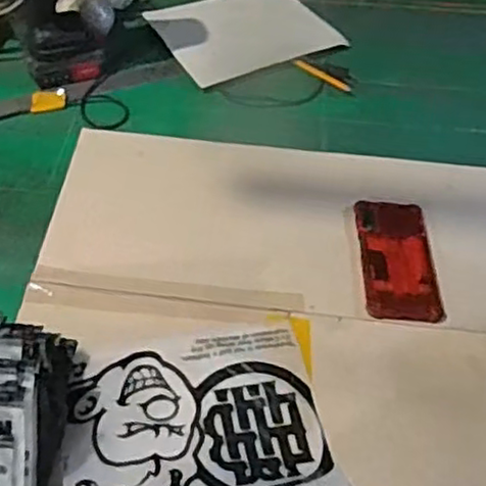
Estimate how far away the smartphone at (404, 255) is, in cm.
78.3
